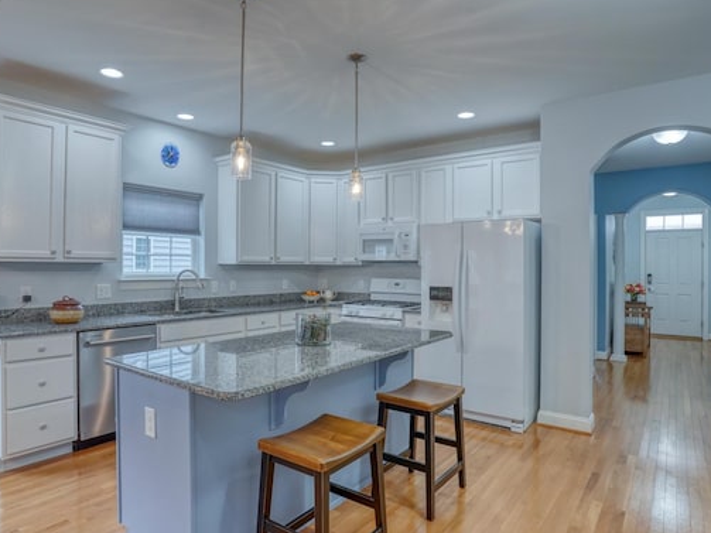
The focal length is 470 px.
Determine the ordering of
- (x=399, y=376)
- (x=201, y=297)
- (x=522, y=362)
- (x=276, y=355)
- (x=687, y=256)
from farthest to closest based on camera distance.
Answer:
(x=687, y=256)
(x=201, y=297)
(x=522, y=362)
(x=399, y=376)
(x=276, y=355)

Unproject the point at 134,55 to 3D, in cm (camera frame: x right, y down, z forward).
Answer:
(-141, -134, 295)

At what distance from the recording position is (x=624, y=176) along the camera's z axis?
6.65 metres

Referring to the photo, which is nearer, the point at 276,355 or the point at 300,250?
the point at 276,355

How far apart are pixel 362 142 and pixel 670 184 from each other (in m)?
4.28

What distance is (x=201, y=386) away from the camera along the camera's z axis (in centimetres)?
162

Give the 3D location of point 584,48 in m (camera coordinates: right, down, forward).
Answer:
(1.41, -1.34, 2.94)

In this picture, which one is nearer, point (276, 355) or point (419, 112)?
point (276, 355)

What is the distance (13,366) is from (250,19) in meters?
2.55

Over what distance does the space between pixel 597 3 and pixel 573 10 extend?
0.11m

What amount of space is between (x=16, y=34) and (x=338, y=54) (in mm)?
1897

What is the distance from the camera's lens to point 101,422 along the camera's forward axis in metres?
3.33

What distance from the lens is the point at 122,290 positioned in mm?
4001

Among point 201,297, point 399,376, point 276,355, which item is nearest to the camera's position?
point 276,355

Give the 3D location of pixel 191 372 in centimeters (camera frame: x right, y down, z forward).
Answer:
(-64, 42, 182)

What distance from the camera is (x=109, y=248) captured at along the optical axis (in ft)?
12.0

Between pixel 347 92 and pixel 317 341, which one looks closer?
pixel 317 341

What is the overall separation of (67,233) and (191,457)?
240 cm

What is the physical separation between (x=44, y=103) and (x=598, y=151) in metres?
4.28

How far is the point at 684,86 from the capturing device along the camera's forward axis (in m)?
3.41

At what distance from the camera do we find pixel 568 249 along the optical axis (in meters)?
3.87

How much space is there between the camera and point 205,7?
2.43 meters

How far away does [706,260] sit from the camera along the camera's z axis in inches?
326
